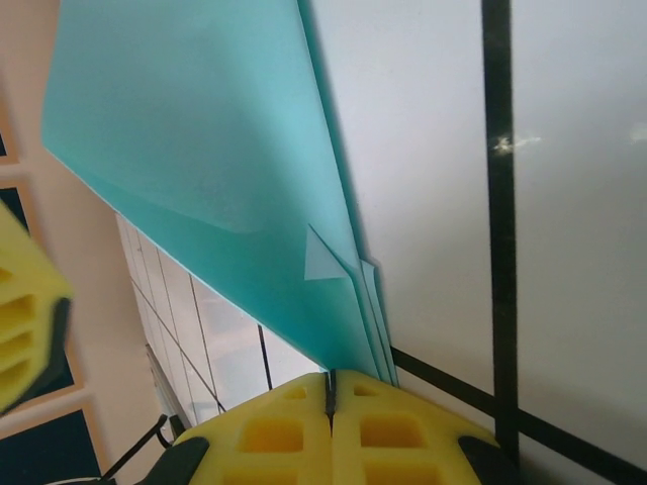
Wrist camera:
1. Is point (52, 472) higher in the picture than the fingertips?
No.
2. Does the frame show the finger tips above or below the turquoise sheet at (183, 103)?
In the frame, the finger tips are below the turquoise sheet at (183, 103).
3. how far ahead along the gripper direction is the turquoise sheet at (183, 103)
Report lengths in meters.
Roughly 0.053 meters ahead of the tips.
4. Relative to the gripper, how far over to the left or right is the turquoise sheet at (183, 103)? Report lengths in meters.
My estimate is 0.042 meters left.
